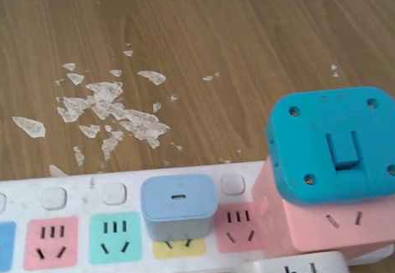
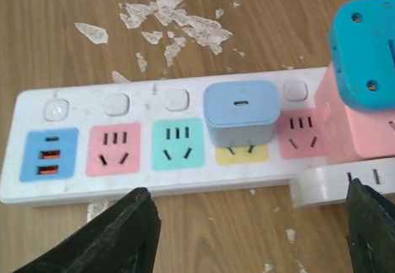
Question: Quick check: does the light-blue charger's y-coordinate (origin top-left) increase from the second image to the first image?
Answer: yes

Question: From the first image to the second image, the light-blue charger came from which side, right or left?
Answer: left

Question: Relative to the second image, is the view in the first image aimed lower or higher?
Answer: higher

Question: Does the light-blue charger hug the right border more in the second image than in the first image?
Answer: yes

